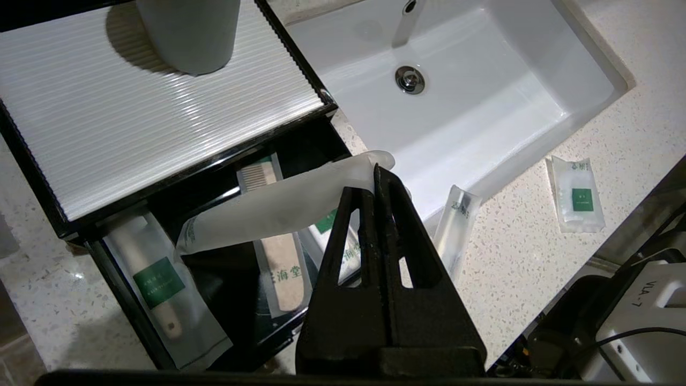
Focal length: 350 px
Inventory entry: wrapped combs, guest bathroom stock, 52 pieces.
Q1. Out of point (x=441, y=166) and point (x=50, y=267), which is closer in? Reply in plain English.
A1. Pretty sure it's point (x=50, y=267).

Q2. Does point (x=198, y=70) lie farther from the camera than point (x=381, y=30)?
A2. No

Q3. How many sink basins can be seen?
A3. One basin

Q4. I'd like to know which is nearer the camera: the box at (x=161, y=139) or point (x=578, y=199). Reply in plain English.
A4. Closer: the box at (x=161, y=139)

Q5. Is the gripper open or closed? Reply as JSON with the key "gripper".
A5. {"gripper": "closed"}

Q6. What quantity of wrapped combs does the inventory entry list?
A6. The entry lists 52 pieces.

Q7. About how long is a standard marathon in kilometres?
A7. A standard marathon is about 42.2 kilometres long.

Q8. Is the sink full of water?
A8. No, it isn't.

